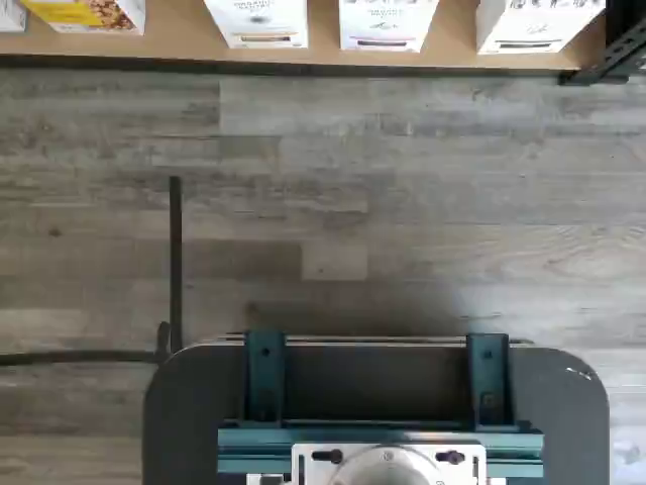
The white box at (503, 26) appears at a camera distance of 79.5 cm.
